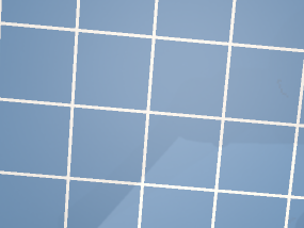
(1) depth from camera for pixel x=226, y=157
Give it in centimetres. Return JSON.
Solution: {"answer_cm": 12.5}
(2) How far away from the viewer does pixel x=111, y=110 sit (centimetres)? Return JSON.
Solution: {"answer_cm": 12.5}
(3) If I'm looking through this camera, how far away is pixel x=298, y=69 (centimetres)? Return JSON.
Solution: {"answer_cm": 11.7}
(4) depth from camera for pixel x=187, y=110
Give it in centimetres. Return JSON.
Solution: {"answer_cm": 12.3}
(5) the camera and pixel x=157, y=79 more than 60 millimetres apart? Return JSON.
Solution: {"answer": true}
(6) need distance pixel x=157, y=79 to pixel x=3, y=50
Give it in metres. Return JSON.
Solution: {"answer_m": 0.040}
